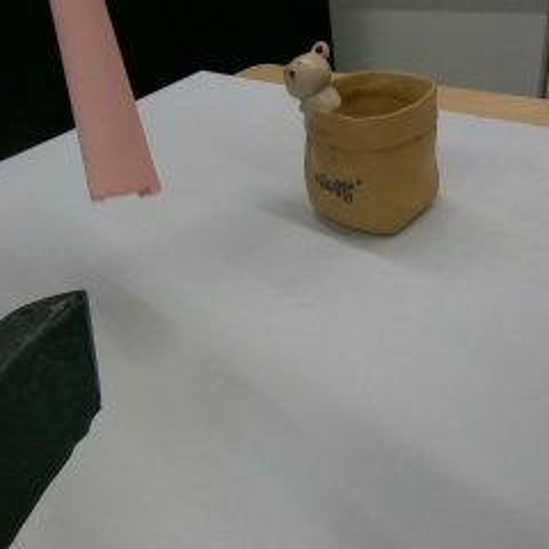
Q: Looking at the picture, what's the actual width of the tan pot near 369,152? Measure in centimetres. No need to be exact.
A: About 8 cm, judging by the image.
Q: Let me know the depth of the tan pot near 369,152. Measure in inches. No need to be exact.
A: It's about 11 in away.
